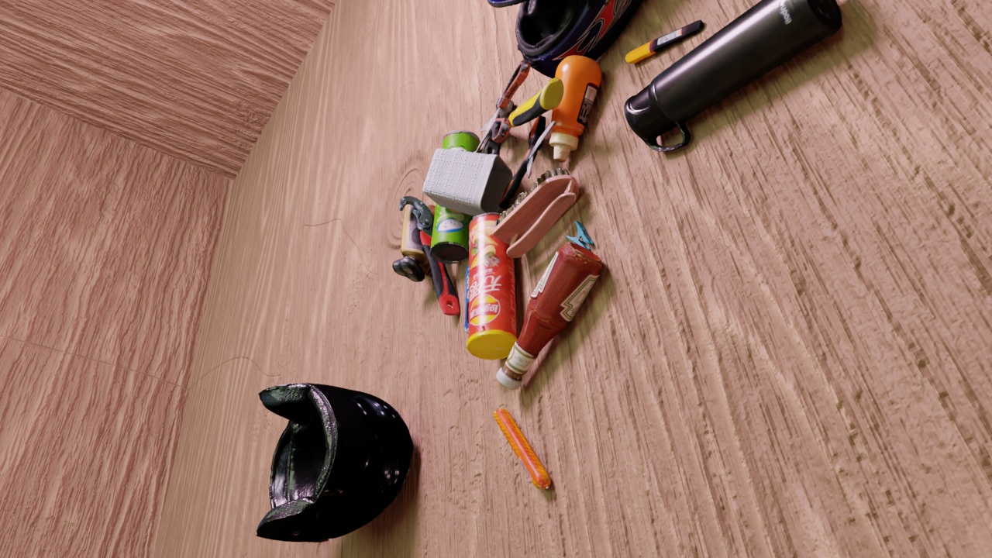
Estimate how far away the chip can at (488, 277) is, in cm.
103.5
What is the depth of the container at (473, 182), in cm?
113.6
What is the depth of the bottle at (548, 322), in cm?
90.9
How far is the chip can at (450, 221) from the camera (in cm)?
123.4
